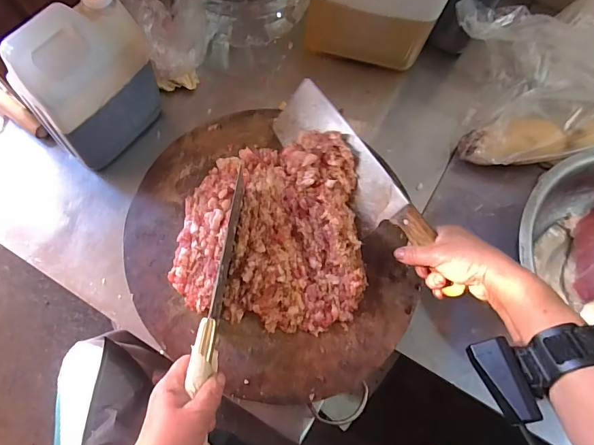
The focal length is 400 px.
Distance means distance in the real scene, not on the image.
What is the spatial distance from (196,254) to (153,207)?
0.102 metres

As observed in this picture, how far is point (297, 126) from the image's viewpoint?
0.563 metres

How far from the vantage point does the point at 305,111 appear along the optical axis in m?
0.551

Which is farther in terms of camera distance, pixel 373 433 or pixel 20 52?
pixel 373 433

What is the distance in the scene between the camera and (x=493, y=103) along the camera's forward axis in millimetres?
668

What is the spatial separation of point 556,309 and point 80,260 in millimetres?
561

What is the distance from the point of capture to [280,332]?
47.6 cm

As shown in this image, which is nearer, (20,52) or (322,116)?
(20,52)

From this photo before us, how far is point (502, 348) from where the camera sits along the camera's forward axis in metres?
0.359

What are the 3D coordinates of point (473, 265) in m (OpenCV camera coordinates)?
(0.172, 0.043, 0.406)

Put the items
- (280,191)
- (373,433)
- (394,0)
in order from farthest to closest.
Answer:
(373,433), (394,0), (280,191)

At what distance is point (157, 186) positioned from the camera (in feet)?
1.765

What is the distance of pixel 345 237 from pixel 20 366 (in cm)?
95.4

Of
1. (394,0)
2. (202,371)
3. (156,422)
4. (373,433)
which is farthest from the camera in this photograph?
(373,433)

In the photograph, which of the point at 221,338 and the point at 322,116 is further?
the point at 322,116

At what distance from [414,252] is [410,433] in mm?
709

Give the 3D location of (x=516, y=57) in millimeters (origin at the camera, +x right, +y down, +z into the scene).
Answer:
(339, -257, 663)

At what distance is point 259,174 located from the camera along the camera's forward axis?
52.8 cm

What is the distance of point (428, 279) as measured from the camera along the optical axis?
1.489ft

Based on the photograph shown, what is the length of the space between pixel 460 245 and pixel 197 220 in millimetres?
310

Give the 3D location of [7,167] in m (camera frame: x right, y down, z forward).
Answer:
(-0.623, -0.118, 0.797)

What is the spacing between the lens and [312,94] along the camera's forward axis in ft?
1.775

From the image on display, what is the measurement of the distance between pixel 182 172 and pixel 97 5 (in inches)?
8.64
